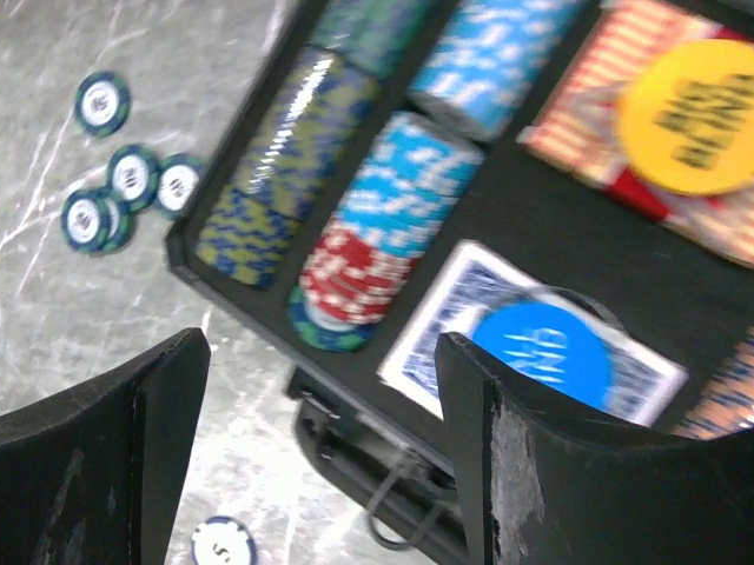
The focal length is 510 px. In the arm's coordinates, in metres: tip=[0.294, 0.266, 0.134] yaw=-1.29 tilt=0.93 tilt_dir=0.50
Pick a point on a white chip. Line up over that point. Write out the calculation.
White chip: pixel (222, 538)
Going straight down, the gripper lands at: (375, 328)
Gap right in the image: about -0.104 m
Gap up in the image: about -0.127 m
Image right, in the arm's axes = (cos(yaw), sin(yaw)) = (cos(-1.29), sin(-1.29)) = (0.277, -0.961)
Image up, in the arm's axes = (-sin(yaw), cos(yaw)) = (0.961, 0.277)
Move = gap right * image right + gap up * image up = -0.104 * (0.277, -0.961) + (-0.127) * (0.961, 0.277) = (-0.151, 0.065) m
New position = tip + move = (0.294, 0.266) + (-0.151, 0.065) = (0.143, 0.331) m
Length of the move = sqrt((-0.151)^2 + 0.065^2) = 0.164 m
Lined up before the move (within 0.02 m)? 0.164 >= 0.02, so no
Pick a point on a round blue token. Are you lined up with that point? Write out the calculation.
Round blue token: pixel (530, 334)
Going straight down, the gripper lands at: (375, 328)
Gap right in the image: about 0.060 m
Gap up in the image: about 0.000 m
Image right, in the arm's axes = (cos(yaw), sin(yaw)) = (cos(-1.29), sin(-1.29)) = (0.277, -0.961)
Image up, in the arm's axes = (-sin(yaw), cos(yaw)) = (0.961, 0.277)
Move = gap right * image right + gap up * image up = 0.060 * (0.277, -0.961) + 0.000 * (0.961, 0.277) = (0.017, -0.058) m
New position = tip + move = (0.294, 0.266) + (0.017, -0.058) = (0.311, 0.208) m
Length of the move = sqrt(0.017^2 + (-0.058)^2) = 0.060 m
Lined up (within 0.02 m)? 0.060 >= 0.02, so no
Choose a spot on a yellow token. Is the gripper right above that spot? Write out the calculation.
Yellow token: pixel (707, 105)
Going straight down, the gripper lands at: (375, 328)
Gap right in the image: about 0.115 m
Gap up in the image: about 0.075 m
Image right, in the arm's axes = (cos(yaw), sin(yaw)) = (cos(-1.29), sin(-1.29)) = (0.277, -0.961)
Image up, in the arm's axes = (-sin(yaw), cos(yaw)) = (0.961, 0.277)
Move = gap right * image right + gap up * image up = 0.115 * (0.277, -0.961) + 0.075 * (0.961, 0.277) = (0.104, -0.090) m
New position = tip + move = (0.294, 0.266) + (0.104, -0.090) = (0.398, 0.176) m
Length of the move = sqrt(0.104^2 + (-0.090)^2) = 0.138 m
Lined up (within 0.02 m)? 0.138 >= 0.02, so no
